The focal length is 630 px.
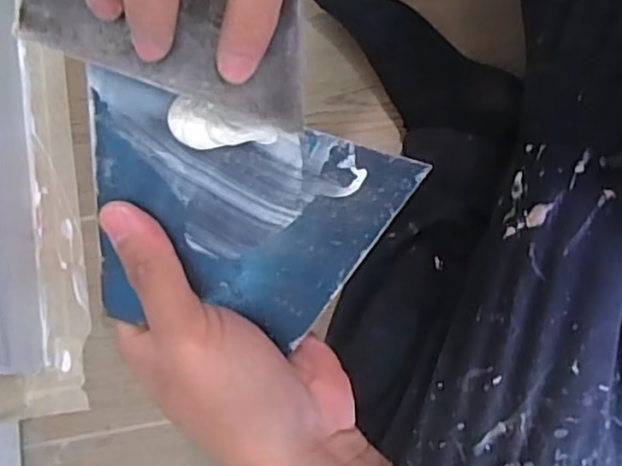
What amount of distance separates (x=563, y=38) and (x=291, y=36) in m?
0.311

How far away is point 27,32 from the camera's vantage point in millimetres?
241

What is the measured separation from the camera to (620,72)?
452mm

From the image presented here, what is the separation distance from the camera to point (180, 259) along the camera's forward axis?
0.884 feet

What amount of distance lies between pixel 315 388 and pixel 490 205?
32.4cm

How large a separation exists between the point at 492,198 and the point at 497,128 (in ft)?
0.233

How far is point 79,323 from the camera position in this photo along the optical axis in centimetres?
61.4

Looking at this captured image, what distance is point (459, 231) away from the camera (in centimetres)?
55.0

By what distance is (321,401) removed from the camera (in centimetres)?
26.5

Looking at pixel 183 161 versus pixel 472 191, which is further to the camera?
pixel 472 191

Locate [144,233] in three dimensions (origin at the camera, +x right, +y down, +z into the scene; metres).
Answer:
(-0.067, 0.000, 0.260)

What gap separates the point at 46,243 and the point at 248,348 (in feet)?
1.441

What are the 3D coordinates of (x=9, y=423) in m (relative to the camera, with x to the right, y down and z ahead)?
(-0.253, 0.159, 0.559)

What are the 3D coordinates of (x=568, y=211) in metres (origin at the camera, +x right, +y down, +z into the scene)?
(0.186, -0.016, 0.449)

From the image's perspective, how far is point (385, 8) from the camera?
0.627 meters

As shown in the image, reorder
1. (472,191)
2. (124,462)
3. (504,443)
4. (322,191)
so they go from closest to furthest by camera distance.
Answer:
(322,191) → (504,443) → (472,191) → (124,462)

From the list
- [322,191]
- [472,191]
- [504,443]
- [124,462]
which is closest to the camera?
[322,191]

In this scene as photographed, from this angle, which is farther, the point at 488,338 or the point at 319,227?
the point at 488,338

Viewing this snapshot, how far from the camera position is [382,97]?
2.110 feet

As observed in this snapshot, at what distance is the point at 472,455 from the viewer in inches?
17.35

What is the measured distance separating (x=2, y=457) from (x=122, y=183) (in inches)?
15.23

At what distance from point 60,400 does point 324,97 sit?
0.383 meters

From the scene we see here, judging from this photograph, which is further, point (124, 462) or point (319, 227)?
point (124, 462)
